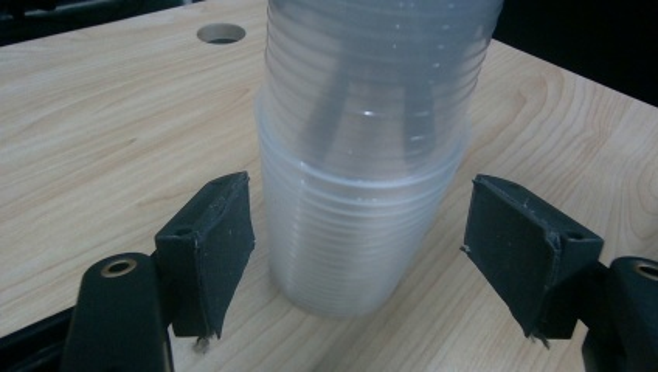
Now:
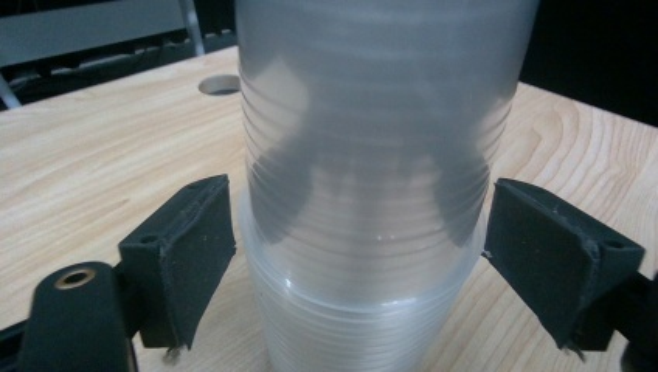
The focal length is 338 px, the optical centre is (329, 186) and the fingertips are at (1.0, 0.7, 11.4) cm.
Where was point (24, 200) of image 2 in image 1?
[32, 135]
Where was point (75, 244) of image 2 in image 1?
[88, 177]
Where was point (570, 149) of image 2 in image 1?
[551, 112]
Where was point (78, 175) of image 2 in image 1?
[84, 115]
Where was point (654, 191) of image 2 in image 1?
[621, 151]
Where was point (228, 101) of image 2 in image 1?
[228, 50]
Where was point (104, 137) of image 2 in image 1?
[106, 79]
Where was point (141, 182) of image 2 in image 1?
[147, 123]
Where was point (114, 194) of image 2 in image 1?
[121, 133]
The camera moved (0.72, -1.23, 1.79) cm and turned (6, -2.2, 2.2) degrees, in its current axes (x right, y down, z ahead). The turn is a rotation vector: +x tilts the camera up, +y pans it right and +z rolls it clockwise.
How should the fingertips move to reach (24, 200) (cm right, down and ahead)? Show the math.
Same point in image 1: (32, 135)
Lens distortion: small
Without the rotation = (32, 135) rotated by (-6, 2.2, -2.2) degrees = (56, 183)
Disparity in x = 56 - 24 = 32 px
Pixels from centre = 56 - 329 = -273 px
Depth = (focal length * move right - pixels from centre * move ahead) / disparity = (338 * 0.72 - (-273) * 1.79) / 32 = (243.36 - (-488.67)) / 32 = 732.03 / 32 = 22.9 cm
Right of the camera ≈ -20.9 cm
Down from the camera ≈ 1.0 cm
Offset = (right, down, depth) - fingertips = (-20.9, 1.0, 22.9) - (1.0, 0.7, 11.4) = (-21.9, 0.3, 11.5) cm
Between the fingers? no
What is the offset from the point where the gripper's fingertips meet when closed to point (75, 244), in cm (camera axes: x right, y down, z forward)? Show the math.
Same point in image 1: (88, 177)
Lens distortion: small
Without the rotation = (88, 177) rotated by (-6, 2.2, -2.2) degrees = (107, 221)
Disparity in x = 107 - 75 = 32 px
Pixels from centre = 107 - 329 = -222 px
Depth = (focal length * move right - pixels from centre * move ahead) / disparity = (338 * 0.72 - (-222) * 1.79) / 32 = (243.36 - (-397.38)) / 32 = 640.74 / 32 = 20.0 cm
Right of the camera ≈ -15.2 cm
Down from the camera ≈ 3.5 cm
Offset = (right, down, depth) - fingertips = (-15.2, 3.5, 20.0) - (1.0, 0.7, 11.4) = (-16.2, 2.8, 8.6) cm
Between the fingers? no
